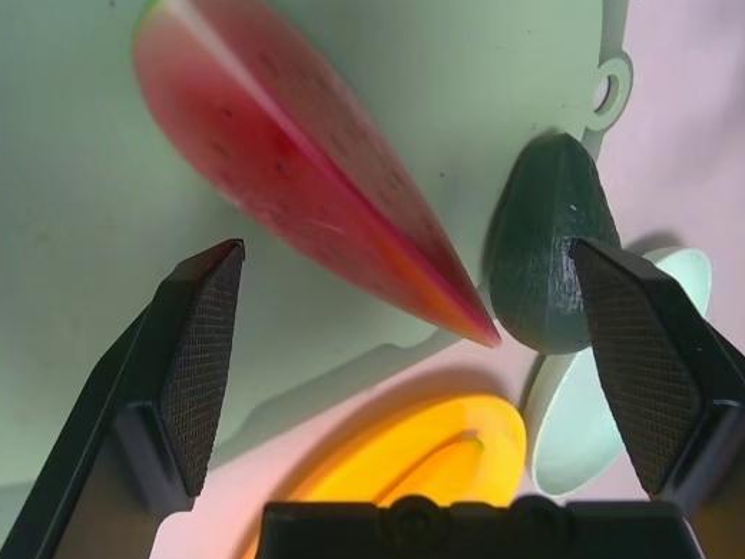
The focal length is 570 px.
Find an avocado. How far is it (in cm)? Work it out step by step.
Pixel: (552, 202)
Edges: (521, 341), (583, 147)
Apparent span = sqrt((583 - 521)^2 + (341 - 147)^2) = 204 px
Actual span ≈ 8.5 cm
Distance from the camera = focal length * actual span / apparent span = 570 * 8.5 / 204 = 23.8 cm
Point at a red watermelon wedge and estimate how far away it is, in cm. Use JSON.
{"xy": [247, 99], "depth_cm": 11.4}
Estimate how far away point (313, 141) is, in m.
0.12
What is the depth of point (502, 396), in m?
0.29
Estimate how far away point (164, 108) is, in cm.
13.2
